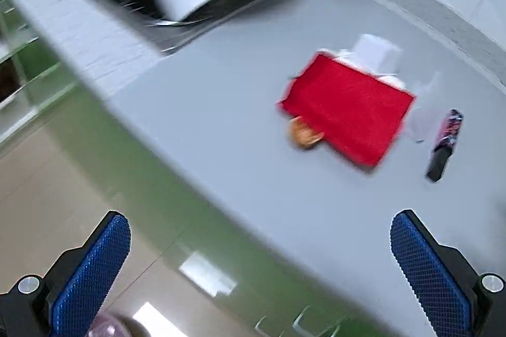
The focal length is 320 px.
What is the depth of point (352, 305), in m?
0.249
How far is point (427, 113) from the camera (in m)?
0.409
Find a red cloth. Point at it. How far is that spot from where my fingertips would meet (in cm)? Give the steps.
Where the fingertips would meet: pixel (260, 210), depth ~ 13.1 cm
Red cloth: pixel (357, 112), depth ~ 32.3 cm
Forward = object depth - fingertip depth = 32.3 - 13.1 = 19.2 cm
Right of the fingertips ~ 10.0 cm
Down from the fingertips ~ -5.0 cm
Straight-line distance = sqrt(forward**2 + right**2 + down**2) = sqrt(19.2**2 + 10.0**2 + (-5.0)**2) = 22.2 cm
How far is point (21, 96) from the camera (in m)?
1.002
